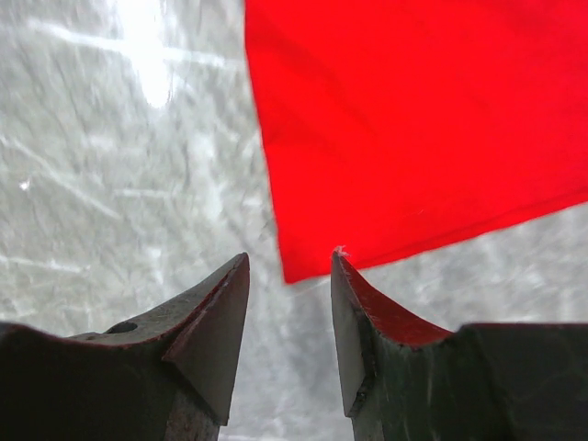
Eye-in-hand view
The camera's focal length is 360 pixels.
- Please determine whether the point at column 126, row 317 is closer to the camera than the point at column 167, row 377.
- No.
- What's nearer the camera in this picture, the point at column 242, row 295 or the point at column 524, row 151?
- The point at column 242, row 295.
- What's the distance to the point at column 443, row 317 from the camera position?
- 22.8 centimetres.
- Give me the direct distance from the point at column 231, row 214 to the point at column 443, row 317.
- 14.7 centimetres.
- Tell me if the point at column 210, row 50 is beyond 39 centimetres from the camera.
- No.
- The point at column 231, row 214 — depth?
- 20.8 centimetres.
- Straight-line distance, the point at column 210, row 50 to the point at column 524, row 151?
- 18.7 centimetres.
